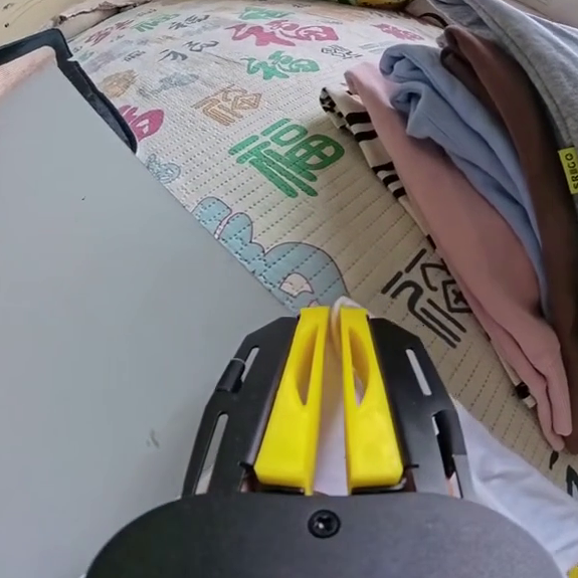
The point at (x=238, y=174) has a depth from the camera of 9.9 inches.
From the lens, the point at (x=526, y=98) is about 4.5 inches away.
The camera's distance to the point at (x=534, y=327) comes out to 5.9 inches.
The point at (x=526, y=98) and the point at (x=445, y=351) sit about 7.5 inches from each other.
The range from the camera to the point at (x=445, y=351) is 7.1 inches.
